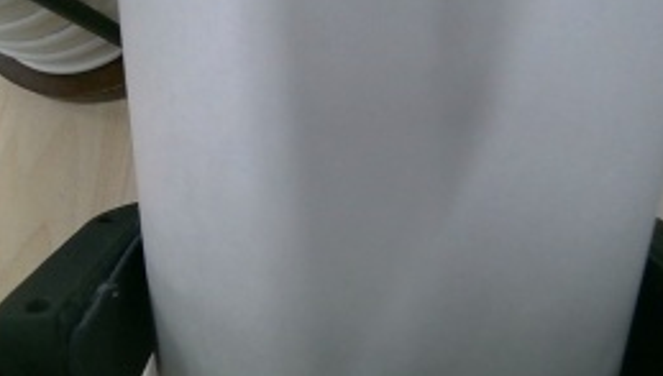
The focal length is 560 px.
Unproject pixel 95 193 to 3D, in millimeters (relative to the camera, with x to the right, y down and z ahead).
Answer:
(-87, 2, 202)

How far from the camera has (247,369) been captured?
0.06 meters

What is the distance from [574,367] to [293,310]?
0.105ft

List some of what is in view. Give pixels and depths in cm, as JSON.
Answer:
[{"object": "cup", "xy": [387, 198], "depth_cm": 5.2}]

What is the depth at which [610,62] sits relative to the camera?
51 mm

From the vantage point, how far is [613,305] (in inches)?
2.44

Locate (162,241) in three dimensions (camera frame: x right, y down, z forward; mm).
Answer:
(-20, 6, 65)

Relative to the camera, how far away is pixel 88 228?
78mm

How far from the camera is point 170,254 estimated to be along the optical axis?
64 mm

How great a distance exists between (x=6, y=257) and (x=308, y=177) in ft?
0.64

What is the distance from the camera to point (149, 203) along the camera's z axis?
0.219 ft

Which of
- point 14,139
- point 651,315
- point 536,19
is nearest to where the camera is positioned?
point 536,19

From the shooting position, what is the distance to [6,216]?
0.20 m

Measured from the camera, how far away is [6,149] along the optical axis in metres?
0.21

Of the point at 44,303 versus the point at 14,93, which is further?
the point at 14,93

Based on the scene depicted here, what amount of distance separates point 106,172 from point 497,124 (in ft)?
0.59

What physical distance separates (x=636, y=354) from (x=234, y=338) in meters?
0.05

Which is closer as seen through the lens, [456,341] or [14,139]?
[456,341]
